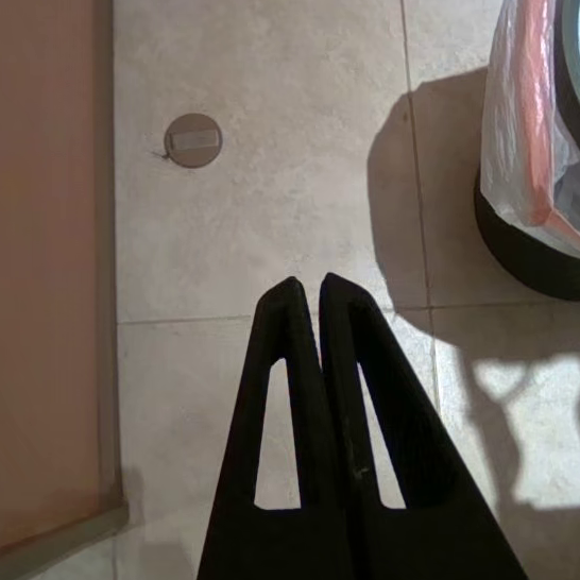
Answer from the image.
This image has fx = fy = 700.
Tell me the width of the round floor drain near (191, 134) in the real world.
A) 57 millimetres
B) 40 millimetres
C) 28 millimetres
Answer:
A
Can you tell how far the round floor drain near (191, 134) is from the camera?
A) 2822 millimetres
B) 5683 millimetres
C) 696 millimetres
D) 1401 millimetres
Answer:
C
